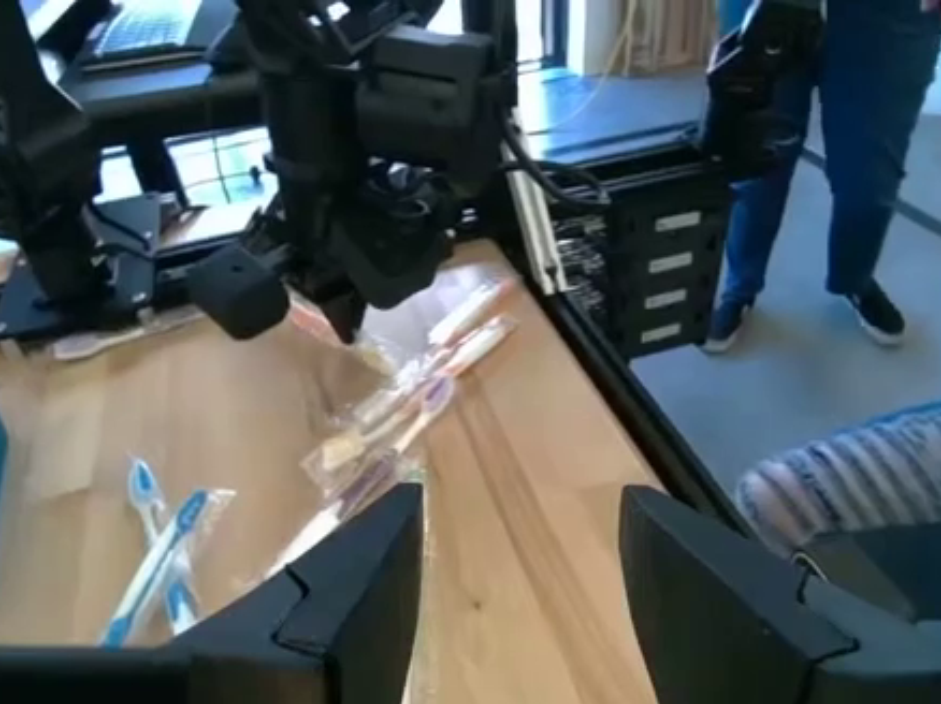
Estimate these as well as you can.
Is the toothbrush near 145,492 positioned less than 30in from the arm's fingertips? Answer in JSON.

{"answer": true}

